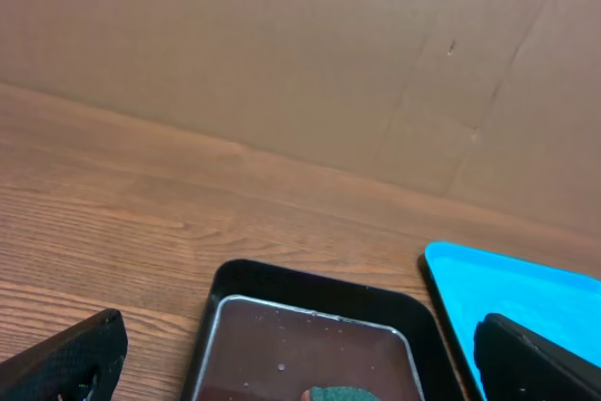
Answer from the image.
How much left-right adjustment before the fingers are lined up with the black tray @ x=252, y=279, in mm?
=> left 42 mm
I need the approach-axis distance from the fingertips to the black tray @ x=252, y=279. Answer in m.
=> 0.179 m
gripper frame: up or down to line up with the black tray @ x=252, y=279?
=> down
